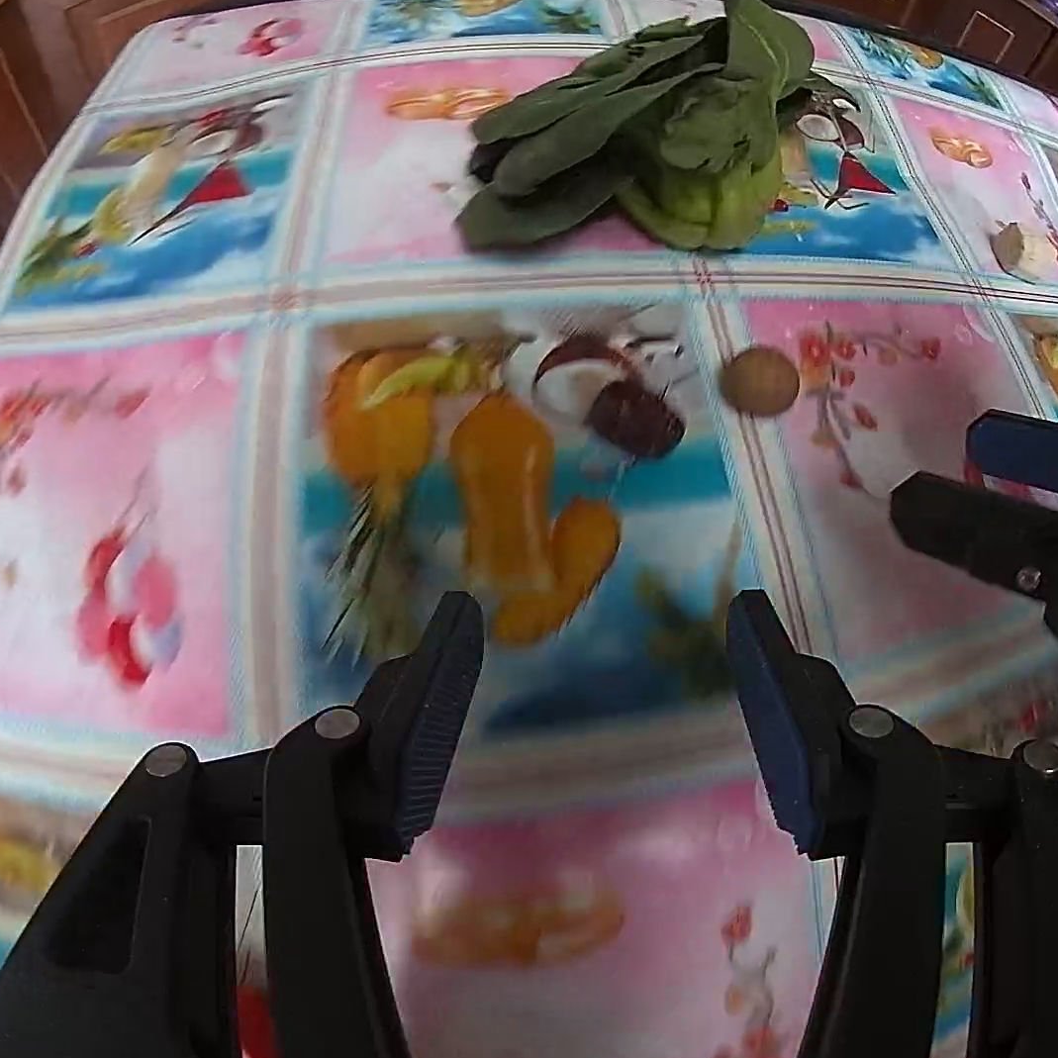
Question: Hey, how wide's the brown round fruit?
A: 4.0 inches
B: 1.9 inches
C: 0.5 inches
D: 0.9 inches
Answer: D

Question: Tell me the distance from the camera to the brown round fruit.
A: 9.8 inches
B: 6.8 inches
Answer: B

